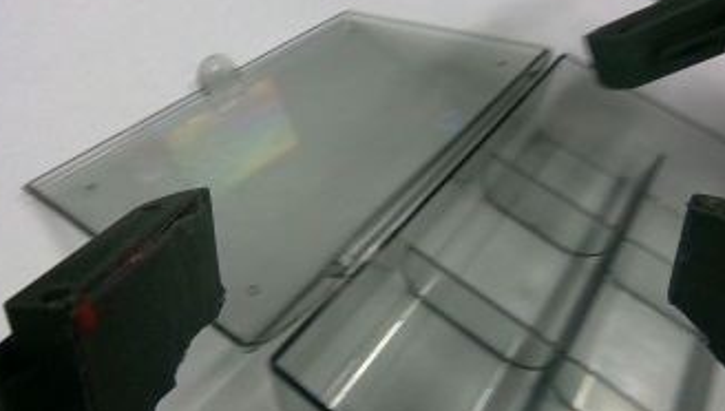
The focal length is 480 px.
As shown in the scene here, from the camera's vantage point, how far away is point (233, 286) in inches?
6.83

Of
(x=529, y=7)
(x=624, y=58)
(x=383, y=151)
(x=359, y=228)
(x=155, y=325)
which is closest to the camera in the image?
(x=155, y=325)

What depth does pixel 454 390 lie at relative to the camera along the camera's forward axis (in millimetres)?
157

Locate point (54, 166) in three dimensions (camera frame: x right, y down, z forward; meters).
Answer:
(-0.120, -0.015, 0.197)

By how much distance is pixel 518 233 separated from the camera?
199mm

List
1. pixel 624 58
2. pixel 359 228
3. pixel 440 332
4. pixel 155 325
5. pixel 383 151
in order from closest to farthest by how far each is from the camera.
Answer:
pixel 155 325 < pixel 624 58 < pixel 440 332 < pixel 359 228 < pixel 383 151

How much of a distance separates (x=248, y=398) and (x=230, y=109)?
0.431 feet

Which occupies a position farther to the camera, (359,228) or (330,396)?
(359,228)

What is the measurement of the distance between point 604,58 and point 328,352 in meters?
0.130

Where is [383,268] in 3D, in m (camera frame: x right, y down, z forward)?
(0.008, 0.023, 0.176)

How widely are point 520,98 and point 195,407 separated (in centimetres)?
15.7

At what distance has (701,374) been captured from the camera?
16.7 cm

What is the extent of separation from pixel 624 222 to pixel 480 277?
0.259 feet

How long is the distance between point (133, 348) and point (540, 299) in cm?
15.0

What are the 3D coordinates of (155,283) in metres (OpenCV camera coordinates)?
(-0.030, 0.011, 0.073)

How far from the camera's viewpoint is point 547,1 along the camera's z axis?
12.93 inches

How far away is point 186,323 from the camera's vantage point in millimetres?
81

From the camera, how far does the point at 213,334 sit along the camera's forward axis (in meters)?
0.162

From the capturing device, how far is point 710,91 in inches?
11.22

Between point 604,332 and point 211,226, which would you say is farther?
point 604,332

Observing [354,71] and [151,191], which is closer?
[151,191]

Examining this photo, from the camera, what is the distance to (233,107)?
0.748 ft

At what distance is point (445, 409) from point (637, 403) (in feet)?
0.225
